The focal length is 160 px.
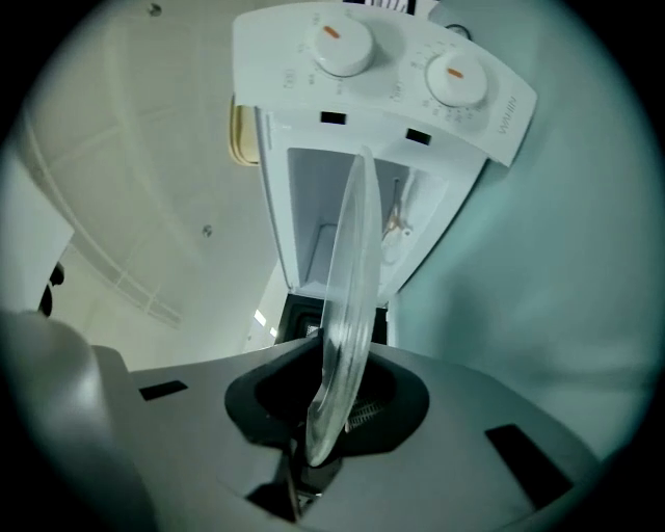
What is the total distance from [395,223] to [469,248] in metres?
0.165

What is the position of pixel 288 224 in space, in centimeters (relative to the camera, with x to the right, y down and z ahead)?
(-6.1, -5.2, 20.8)

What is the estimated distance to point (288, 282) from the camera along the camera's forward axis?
0.324 m

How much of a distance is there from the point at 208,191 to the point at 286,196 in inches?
124.79

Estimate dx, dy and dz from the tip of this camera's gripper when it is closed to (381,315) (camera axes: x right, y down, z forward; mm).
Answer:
(118, 65, 228)

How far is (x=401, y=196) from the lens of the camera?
0.287 metres

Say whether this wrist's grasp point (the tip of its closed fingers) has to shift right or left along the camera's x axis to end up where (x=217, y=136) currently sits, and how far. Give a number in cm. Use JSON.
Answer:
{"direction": "left", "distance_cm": 192.4}

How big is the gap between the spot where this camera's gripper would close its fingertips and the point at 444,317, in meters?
0.178

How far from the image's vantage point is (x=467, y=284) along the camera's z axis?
0.151 metres

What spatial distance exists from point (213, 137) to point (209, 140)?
10.5 cm

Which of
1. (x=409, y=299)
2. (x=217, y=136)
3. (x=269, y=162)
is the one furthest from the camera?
(x=217, y=136)

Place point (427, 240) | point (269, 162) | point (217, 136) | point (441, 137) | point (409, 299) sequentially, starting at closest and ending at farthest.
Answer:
point (441, 137) → point (269, 162) → point (427, 240) → point (409, 299) → point (217, 136)

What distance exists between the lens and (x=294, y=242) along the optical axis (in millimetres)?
234

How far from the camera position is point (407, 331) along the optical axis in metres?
0.267

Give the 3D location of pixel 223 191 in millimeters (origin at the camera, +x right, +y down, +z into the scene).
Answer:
(-2121, -1389, 2556)

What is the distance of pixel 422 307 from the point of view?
24.0cm

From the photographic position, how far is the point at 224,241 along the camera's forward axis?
298.4cm

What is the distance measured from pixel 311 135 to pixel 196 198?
10.156ft

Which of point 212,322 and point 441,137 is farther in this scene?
point 212,322

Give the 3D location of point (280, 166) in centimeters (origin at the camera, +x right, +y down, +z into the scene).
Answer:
(-5.6, -10.2, 14.7)

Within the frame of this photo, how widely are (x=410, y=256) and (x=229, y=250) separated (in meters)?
3.554

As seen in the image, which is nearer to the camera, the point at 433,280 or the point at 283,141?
the point at 283,141

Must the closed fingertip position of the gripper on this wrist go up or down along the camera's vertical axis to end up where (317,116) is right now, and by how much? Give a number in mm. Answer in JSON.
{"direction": "up", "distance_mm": 181}

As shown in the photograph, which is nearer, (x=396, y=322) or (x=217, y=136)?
(x=396, y=322)

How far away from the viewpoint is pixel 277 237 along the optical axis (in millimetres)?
228

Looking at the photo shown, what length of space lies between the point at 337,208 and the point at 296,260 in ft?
0.871

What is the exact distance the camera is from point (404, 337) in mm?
273
